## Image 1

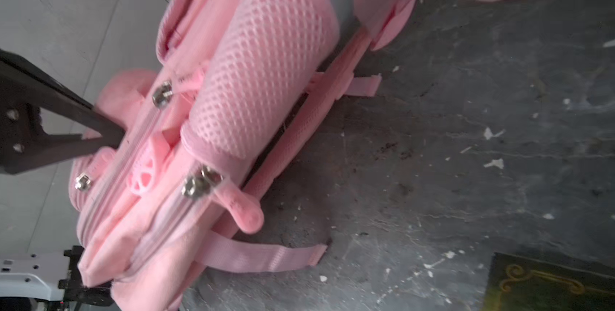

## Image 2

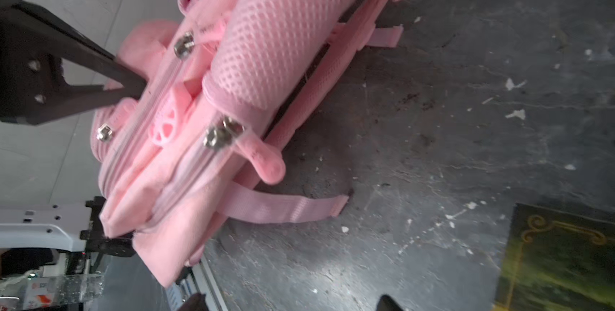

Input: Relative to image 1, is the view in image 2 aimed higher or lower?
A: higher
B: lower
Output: B
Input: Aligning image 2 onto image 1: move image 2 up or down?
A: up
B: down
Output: B
